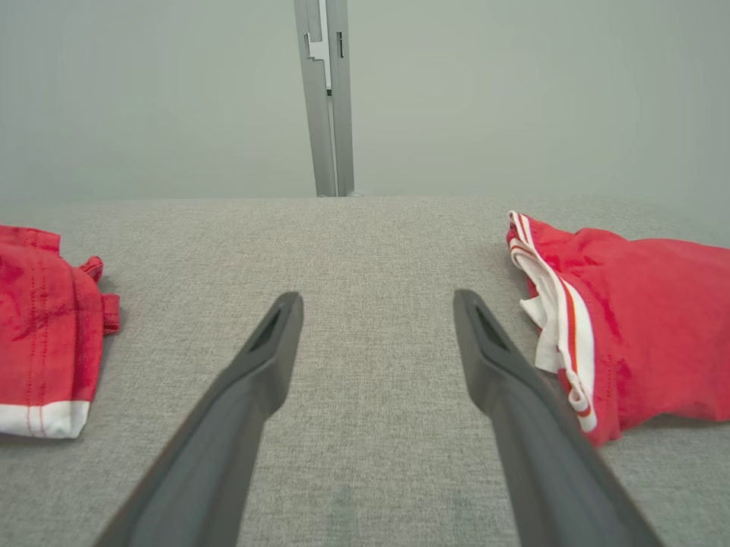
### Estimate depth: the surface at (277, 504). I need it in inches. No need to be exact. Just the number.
6

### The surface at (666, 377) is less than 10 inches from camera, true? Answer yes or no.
yes

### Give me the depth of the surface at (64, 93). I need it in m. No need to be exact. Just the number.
0.62

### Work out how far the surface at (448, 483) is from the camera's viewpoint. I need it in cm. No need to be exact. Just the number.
16

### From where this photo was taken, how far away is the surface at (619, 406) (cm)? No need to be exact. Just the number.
16

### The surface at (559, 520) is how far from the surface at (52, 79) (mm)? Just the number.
873

